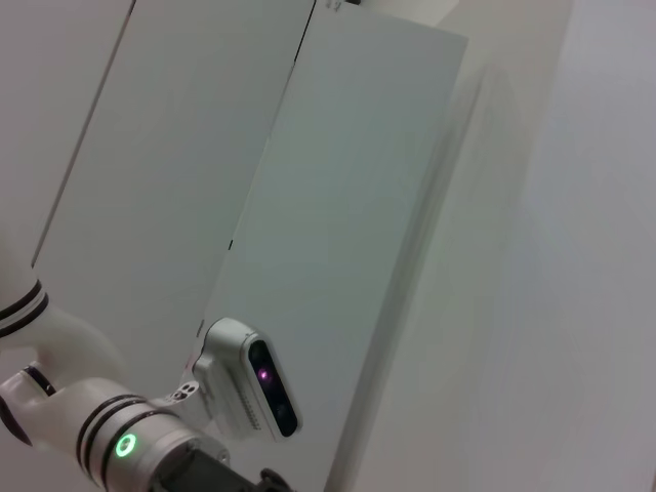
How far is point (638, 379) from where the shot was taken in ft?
1.963

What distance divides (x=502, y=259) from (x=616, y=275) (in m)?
0.245

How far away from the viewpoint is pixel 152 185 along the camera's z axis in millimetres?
1357

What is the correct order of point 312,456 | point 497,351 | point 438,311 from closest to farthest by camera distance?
point 497,351 < point 438,311 < point 312,456

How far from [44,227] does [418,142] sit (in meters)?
0.825

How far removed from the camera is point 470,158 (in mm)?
1150

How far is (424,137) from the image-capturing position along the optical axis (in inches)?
52.49

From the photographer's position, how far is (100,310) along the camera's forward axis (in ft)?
4.393

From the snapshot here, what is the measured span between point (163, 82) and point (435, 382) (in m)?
0.876

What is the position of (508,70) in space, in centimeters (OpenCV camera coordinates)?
(31.0, -31.8, 111.5)

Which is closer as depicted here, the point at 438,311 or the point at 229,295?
the point at 438,311

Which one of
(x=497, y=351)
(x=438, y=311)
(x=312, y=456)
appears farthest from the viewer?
(x=312, y=456)

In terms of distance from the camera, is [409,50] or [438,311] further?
[409,50]

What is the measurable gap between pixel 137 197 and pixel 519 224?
835mm

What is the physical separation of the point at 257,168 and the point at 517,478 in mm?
856

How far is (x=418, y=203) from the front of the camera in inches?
52.26

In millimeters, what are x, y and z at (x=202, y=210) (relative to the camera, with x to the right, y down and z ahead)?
(-287, -81, 1348)

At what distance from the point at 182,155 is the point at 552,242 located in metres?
0.851

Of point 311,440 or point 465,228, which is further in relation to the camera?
point 311,440

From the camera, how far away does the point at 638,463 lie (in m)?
0.566

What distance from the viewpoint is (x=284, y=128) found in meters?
1.355

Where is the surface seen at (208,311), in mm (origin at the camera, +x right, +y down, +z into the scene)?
(-269, 134, 1324)

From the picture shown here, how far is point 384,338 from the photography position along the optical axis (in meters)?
1.268
